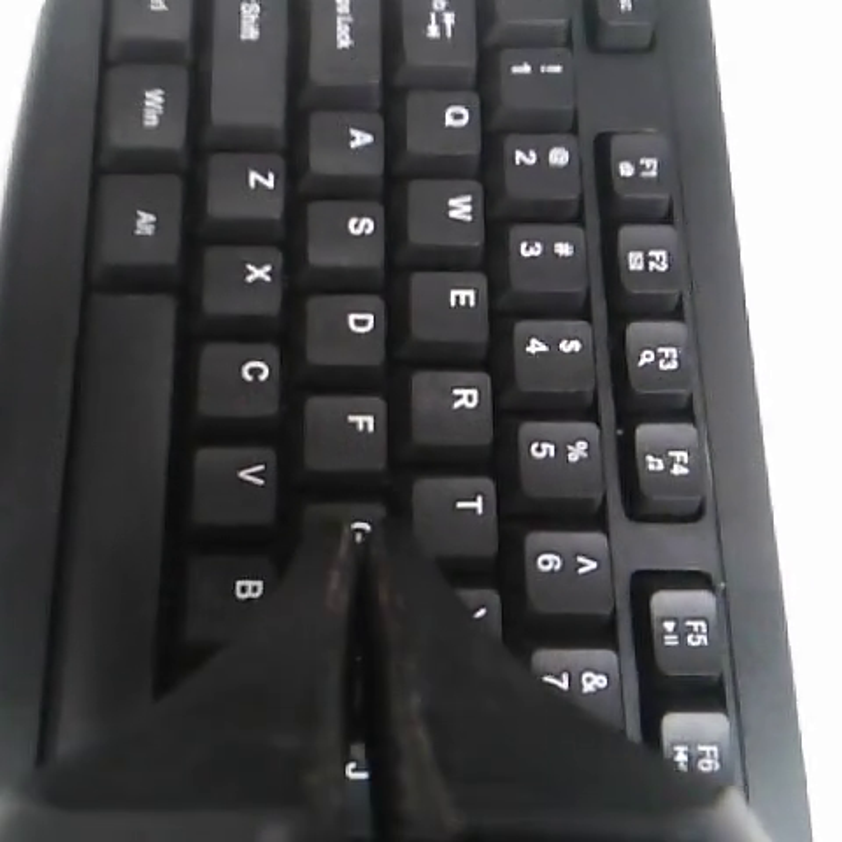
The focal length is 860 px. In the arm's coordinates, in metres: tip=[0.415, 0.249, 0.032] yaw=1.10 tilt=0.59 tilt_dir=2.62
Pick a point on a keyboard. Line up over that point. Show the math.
Keyboard: pixel (356, 262)
Spot straight below the gripper: (350, 621)
Error right in the image ~ 0.000 m
Error up in the image ~ 0.065 m
Image right, in the arm's axes = (cos(yaw), sin(yaw)) = (cos(1.10), sin(1.10)) = (0.454, 0.891)
Image up, in the arm's axes = (-sin(yaw), cos(yaw)) = (-0.891, 0.454)
Move = error right * image right + error up * image up = 0.000 * (0.454, 0.891) + 0.065 * (-0.891, 0.454) = (-0.058, 0.030) m
Target = tip + move = (0.415, 0.249) + (-0.058, 0.030) = (0.357, 0.279) m
Distance to move = sqrt((-0.058)**2 + 0.030**2) = 0.065 m
Already lined up (within 0.02 m)? 0.065 >= 0.02, so no
